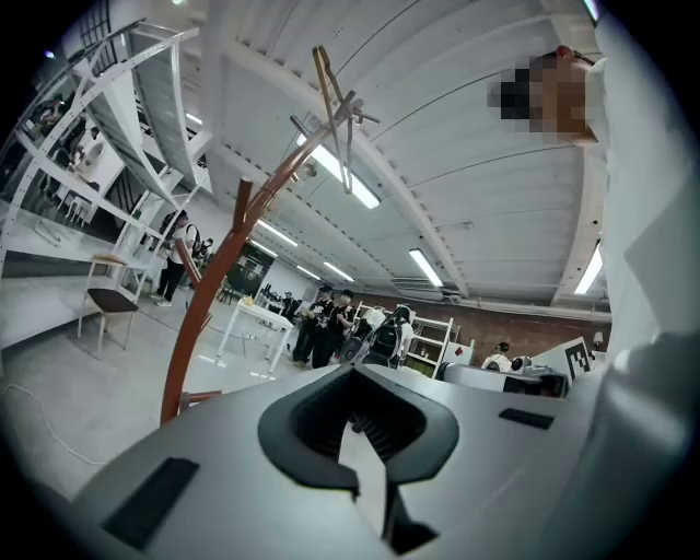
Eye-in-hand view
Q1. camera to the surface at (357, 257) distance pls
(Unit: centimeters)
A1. The depth is 464.1 centimeters.

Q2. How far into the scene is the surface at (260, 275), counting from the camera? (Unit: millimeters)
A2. Looks like 5407 millimeters.

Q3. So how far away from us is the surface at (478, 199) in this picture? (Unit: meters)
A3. 1.581 meters from the camera.

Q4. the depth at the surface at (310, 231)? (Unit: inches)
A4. 168.5 inches.

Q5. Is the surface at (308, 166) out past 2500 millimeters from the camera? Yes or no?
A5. no

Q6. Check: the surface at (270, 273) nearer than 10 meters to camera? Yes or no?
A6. yes

